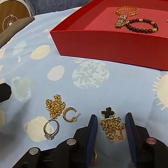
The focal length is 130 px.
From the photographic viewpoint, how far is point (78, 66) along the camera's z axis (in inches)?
7.33

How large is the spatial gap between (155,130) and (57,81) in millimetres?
138

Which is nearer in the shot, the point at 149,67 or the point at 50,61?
the point at 149,67

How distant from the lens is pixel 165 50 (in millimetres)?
116

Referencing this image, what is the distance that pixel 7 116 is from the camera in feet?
0.546

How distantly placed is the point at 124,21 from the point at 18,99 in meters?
0.247

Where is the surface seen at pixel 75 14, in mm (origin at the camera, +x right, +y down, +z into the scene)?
(-23, -133, 222)

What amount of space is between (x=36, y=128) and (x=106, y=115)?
86mm

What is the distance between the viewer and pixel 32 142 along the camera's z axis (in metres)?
0.131

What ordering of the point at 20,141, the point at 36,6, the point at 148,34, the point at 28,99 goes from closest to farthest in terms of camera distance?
the point at 148,34
the point at 20,141
the point at 28,99
the point at 36,6

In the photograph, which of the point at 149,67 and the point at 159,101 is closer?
the point at 159,101

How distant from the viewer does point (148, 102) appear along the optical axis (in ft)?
0.402

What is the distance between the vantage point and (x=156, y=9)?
0.835ft

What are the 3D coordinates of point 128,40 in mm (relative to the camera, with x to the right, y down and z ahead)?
(49, -50, 132)

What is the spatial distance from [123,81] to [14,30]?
456 mm

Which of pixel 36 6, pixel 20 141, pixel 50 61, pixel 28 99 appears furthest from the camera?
pixel 36 6

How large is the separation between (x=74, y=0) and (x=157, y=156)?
37.99 inches

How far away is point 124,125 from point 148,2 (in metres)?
0.317

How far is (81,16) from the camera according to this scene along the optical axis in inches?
9.36

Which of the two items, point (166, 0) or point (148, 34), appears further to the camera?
point (166, 0)

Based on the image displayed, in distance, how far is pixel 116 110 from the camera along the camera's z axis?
12.9 centimetres

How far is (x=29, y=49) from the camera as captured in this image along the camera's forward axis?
0.899 feet

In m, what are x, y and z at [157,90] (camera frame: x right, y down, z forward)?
(0.083, 0.008, 0.127)
